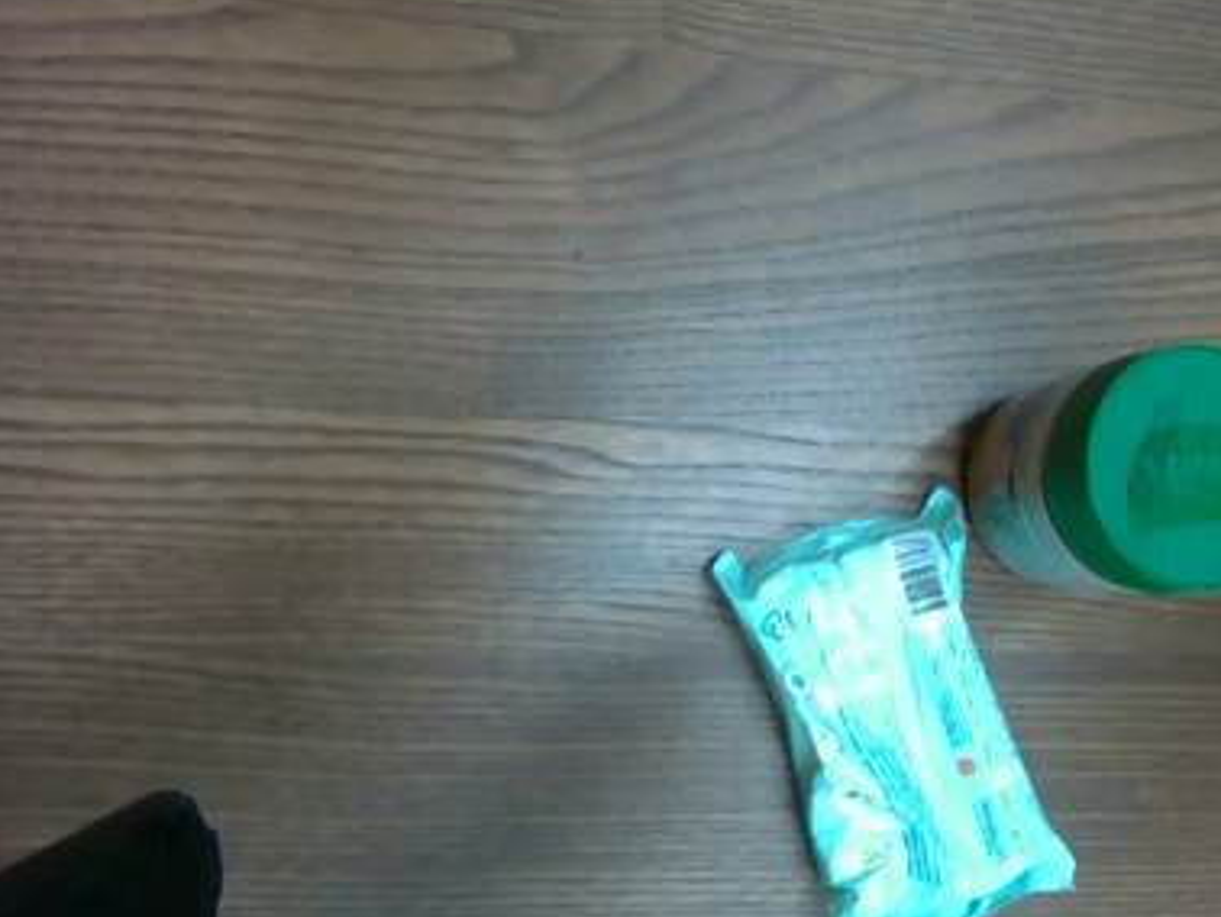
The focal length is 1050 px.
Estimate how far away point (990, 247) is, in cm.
35.5
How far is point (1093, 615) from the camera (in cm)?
35.3
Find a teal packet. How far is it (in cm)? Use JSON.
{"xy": [935, 837], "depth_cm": 30.9}
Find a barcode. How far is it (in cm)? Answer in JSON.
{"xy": [918, 576], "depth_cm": 31.8}
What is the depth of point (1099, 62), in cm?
36.7
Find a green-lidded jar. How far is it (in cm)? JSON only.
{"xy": [1141, 463], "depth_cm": 26.7}
